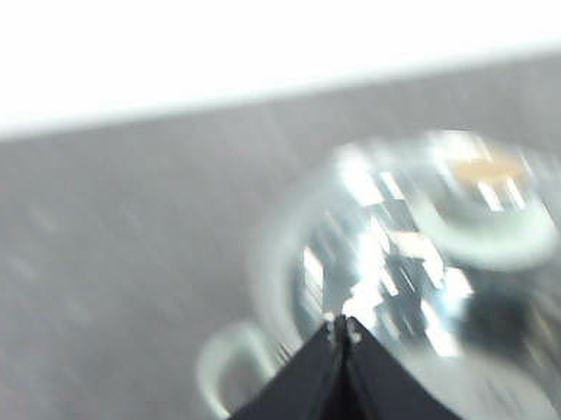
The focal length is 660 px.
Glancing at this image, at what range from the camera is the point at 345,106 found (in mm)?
790

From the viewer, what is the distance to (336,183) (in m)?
0.41

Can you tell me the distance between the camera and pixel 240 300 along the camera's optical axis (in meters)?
0.53

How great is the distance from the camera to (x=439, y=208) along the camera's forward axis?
1.029 ft

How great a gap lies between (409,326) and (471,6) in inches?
22.89

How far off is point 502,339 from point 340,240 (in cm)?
13.0

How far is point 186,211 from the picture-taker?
632mm

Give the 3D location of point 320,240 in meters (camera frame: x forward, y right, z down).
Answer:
(0.405, 0.025, 0.019)

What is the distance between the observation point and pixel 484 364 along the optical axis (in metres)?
0.43

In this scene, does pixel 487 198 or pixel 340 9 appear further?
pixel 340 9

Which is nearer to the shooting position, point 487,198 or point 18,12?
point 487,198

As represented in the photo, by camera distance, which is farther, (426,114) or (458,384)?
(426,114)

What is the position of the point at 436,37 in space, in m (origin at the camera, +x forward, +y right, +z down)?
(0.878, 0.211, -0.235)

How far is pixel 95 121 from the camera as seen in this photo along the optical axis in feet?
2.58

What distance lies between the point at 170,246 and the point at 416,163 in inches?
9.97

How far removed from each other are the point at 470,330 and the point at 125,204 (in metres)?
0.36

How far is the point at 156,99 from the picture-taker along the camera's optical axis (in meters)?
0.82
